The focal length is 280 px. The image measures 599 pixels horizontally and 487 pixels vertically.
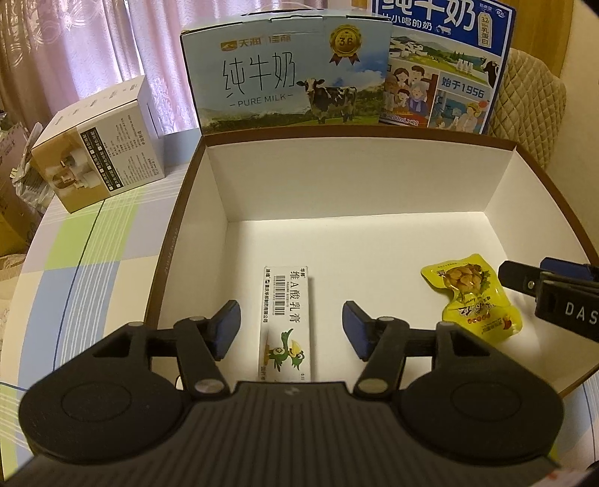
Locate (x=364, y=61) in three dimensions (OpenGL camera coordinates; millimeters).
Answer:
(98, 242, -319)

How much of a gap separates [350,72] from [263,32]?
134 mm

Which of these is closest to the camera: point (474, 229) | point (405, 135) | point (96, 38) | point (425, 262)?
point (405, 135)

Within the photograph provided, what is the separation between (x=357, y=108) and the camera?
1.238ft

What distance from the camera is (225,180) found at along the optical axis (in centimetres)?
26.7

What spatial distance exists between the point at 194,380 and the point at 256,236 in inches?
9.68

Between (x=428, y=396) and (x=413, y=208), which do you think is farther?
(x=413, y=208)

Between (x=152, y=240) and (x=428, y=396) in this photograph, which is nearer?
(x=428, y=396)

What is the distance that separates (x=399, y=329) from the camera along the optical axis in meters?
0.091

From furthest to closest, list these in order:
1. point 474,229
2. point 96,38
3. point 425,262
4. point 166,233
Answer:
point 96,38 > point 474,229 > point 425,262 > point 166,233

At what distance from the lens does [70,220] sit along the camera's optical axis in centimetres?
33.4

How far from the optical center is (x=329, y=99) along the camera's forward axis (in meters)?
0.354

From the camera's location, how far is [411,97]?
397 millimetres

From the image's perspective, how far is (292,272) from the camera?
24.3 cm

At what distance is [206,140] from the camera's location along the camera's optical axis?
0.761 feet

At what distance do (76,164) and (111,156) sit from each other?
57 mm

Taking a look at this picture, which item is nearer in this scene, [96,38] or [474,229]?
[474,229]

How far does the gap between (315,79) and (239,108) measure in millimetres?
107

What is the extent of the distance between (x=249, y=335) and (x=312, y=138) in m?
0.182

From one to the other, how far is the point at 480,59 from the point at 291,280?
1.411 ft

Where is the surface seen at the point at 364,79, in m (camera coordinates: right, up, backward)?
(0.102, 0.227, -0.342)

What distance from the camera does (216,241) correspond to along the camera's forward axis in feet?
0.864

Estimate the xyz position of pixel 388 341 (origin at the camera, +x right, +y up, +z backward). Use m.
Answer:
(0.031, -0.033, -0.083)
